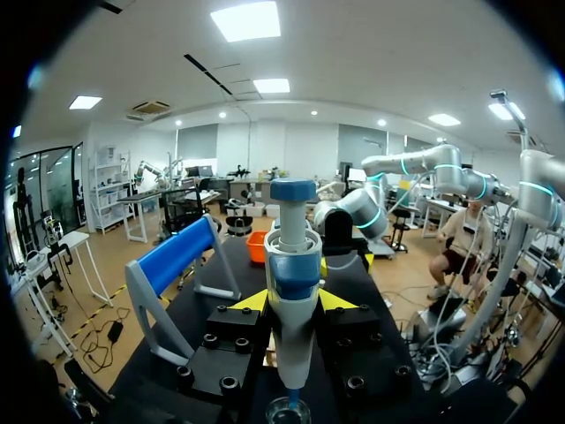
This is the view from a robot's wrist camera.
Question: If I drew a straight line from the pipette @ <291, 283> to the spot at <417, 165>, how long would it be in centimetres?
Answer: Roughly 79 centimeters.

Question: Tell which is farther away: the spot at <350, 102> or the pipette @ <291, 283>.
Answer: The spot at <350, 102>.

Question: Not the pixel distance, the real one: how far is the spot at <145, 210> from the spot at <400, 326> in centimetres?
Answer: Roughly 581 centimeters.

